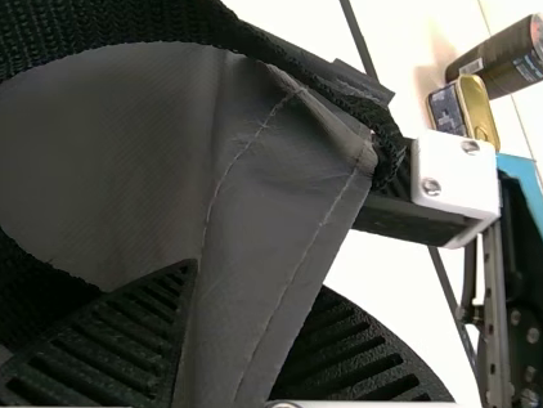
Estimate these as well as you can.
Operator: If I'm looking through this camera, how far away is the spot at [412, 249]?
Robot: About 0.56 metres.
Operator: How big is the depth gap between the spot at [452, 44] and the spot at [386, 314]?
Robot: About 0.19 metres.
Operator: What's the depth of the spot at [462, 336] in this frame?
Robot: About 0.57 metres.
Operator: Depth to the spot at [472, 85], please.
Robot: About 0.62 metres.
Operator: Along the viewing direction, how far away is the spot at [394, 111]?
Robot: About 0.60 metres.
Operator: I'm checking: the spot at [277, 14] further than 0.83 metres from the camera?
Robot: No.
